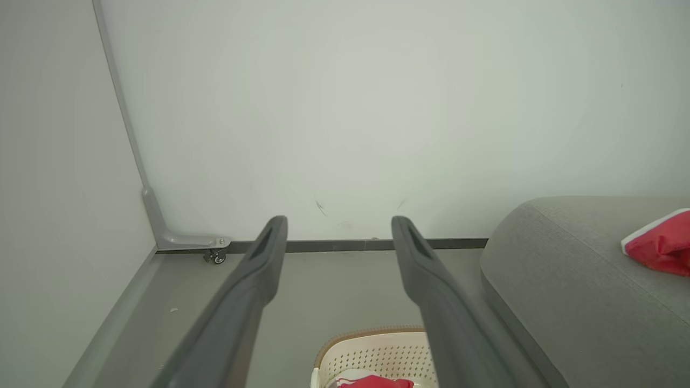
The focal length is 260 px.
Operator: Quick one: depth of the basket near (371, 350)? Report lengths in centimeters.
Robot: About 52.7 cm.
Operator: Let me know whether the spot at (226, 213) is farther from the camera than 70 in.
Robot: no
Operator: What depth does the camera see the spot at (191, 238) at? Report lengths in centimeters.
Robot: About 82.1 cm from the camera.
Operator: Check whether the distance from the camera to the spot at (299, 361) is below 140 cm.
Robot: yes
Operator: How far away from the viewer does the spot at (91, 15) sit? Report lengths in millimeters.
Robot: The camera is 529 mm from the spot at (91, 15).
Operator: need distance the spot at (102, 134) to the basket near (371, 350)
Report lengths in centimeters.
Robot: Best guess: 77.4 cm.
